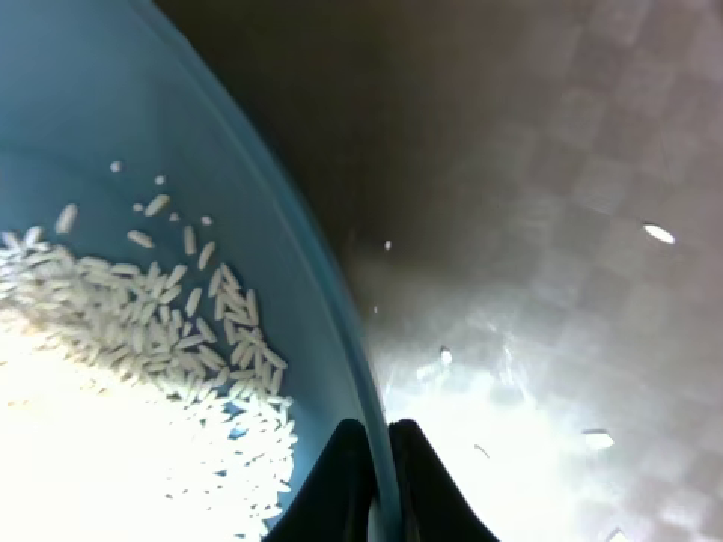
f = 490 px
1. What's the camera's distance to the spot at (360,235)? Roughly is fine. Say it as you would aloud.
twelve centimetres
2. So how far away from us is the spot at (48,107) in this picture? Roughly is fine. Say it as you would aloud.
twelve centimetres
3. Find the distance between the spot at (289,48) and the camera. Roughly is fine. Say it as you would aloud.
eleven centimetres
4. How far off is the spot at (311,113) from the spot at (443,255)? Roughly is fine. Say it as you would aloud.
five centimetres
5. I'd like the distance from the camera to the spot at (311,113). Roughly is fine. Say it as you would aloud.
twelve centimetres
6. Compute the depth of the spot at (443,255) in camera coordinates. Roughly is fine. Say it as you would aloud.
twelve centimetres
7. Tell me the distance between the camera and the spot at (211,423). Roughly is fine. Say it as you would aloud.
thirteen centimetres
